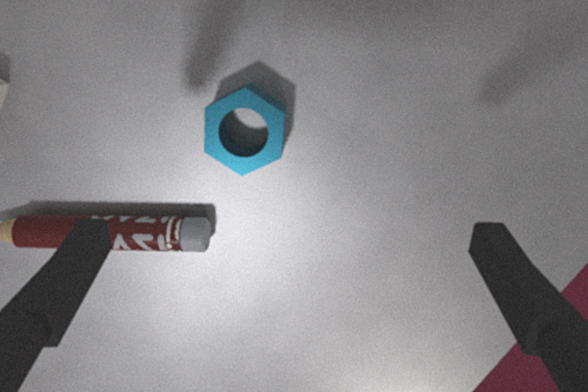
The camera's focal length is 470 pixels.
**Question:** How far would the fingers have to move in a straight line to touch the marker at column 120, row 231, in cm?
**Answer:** Approx. 10.0 centimeters

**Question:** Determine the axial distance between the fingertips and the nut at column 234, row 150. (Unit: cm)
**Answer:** Approx. 6.1 centimeters

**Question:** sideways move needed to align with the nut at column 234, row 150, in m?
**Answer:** Left: 0.023 meters

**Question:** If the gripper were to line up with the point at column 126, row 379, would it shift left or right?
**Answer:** Left

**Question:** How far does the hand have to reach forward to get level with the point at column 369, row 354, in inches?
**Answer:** Approx. 2.0 inches

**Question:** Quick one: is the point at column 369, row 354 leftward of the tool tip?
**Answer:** No

